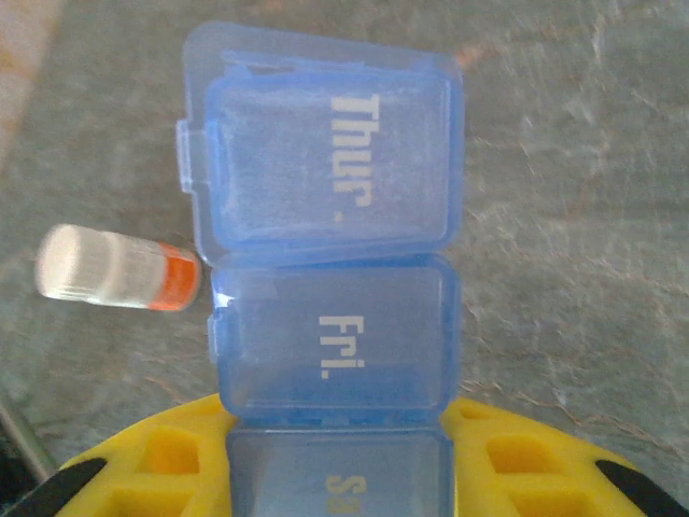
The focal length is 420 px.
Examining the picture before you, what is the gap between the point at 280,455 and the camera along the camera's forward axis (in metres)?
0.07

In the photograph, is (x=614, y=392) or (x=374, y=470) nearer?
(x=374, y=470)

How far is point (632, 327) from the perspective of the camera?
0.16m

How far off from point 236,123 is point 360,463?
2.29 inches

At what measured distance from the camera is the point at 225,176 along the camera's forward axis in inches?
2.57

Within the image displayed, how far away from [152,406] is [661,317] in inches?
11.65

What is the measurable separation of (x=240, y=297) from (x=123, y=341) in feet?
0.99

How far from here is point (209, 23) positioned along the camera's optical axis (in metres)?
0.34

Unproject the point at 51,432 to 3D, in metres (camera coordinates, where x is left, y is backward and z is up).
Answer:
(0.248, -0.347, -0.148)

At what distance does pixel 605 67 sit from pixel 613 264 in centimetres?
8.7

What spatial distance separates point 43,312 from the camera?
1.287ft

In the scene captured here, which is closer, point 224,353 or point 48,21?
point 224,353

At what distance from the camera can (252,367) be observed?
0.07 m

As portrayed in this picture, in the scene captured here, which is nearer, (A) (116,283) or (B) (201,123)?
(B) (201,123)

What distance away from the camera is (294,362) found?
6.8 centimetres

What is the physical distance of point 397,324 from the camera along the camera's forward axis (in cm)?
6.7

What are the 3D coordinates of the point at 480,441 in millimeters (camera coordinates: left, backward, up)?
(-21, -68, -30)

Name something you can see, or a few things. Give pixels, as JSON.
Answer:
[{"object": "orange band", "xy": [176, 278]}]
